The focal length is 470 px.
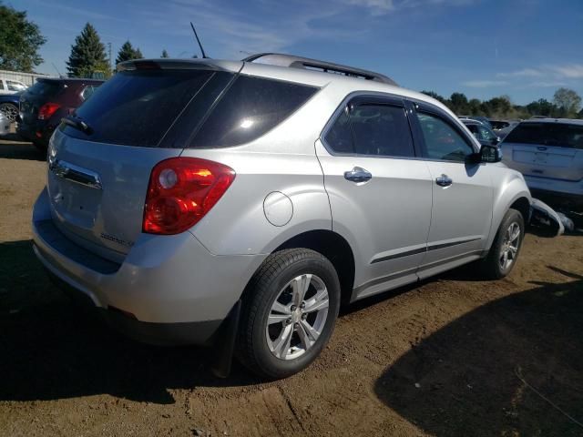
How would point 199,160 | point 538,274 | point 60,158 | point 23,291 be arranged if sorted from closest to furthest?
point 199,160, point 60,158, point 23,291, point 538,274

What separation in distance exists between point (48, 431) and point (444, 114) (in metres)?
3.62

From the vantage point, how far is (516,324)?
382cm

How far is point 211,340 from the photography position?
2410mm

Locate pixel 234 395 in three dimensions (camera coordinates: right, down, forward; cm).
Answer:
(-32, 99, 262)

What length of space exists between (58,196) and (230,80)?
1.26 metres

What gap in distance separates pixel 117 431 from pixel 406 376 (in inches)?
67.2

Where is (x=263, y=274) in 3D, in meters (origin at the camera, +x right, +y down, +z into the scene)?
(-0.15, 0.29, 2.45)

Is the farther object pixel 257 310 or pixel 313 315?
pixel 313 315

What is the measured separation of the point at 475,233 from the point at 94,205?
3220 millimetres

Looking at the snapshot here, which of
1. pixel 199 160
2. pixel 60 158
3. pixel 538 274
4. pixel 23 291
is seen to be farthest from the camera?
pixel 538 274

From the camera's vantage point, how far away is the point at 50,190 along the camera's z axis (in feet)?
9.65

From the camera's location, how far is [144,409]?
2439mm

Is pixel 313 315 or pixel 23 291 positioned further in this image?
pixel 23 291

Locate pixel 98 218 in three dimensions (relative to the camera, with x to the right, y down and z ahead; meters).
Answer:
(-1.00, 0.00, 2.42)

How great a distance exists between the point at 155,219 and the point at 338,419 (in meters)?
1.42

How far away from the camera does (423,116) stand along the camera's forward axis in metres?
3.80

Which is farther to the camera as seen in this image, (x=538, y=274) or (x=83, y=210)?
(x=538, y=274)

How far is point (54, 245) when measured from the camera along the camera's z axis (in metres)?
2.67

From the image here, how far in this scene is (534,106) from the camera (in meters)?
56.2

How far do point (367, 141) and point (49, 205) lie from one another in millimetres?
2144

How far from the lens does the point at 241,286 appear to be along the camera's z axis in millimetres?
2385

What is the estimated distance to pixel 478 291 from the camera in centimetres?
450
